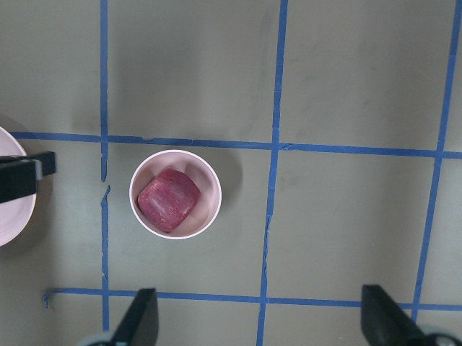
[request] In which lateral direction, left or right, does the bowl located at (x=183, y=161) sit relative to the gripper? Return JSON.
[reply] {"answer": "left"}
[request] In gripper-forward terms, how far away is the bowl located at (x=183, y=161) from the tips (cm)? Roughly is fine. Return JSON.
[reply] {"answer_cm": 32}
